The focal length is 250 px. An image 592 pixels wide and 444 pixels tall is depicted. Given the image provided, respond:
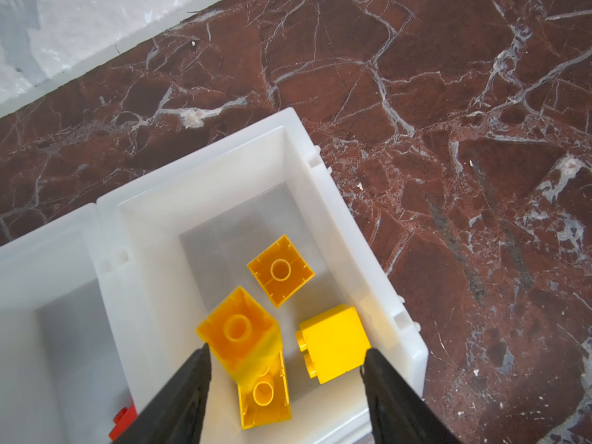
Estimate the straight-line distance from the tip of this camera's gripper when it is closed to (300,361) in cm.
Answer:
10.3

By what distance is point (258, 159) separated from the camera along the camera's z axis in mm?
161

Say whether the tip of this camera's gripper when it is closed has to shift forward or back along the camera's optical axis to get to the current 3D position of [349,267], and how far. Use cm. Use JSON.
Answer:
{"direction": "forward", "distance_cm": 5.1}

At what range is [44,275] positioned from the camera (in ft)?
0.493

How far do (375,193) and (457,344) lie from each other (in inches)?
4.96

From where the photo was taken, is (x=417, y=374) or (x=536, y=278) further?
(x=536, y=278)

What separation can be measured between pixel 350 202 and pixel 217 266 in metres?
0.123

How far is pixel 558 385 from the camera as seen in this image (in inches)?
7.58

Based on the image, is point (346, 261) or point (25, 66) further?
point (25, 66)

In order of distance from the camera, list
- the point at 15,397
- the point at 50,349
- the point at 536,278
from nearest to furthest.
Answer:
the point at 15,397
the point at 50,349
the point at 536,278

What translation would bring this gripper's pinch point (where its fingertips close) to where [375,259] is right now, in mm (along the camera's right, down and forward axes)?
(45, -32, 35)

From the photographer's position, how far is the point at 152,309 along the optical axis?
0.394 ft

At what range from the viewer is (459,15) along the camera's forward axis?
0.870 feet

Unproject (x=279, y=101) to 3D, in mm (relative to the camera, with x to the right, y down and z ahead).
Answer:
(-16, -107, 237)

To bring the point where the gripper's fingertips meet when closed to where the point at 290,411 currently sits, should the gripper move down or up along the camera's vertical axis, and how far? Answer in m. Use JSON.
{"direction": "down", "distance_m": 0.061}

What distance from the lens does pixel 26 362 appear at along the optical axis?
168 millimetres

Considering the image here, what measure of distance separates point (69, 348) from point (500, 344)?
0.329m

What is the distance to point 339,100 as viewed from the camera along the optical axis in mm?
240

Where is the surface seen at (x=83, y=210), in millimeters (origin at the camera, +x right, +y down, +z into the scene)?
(-114, -6, 129)

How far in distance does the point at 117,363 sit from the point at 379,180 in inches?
9.86

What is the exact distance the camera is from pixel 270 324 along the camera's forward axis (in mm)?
138

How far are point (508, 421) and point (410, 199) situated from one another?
0.165 meters

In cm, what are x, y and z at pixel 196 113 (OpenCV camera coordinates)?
(-9.4, -9.6, 23.3)

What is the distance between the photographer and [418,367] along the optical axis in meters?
0.127

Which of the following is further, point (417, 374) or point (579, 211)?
point (579, 211)

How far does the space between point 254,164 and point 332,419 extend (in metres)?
0.149

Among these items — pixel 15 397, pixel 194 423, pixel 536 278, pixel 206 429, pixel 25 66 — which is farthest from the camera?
pixel 25 66
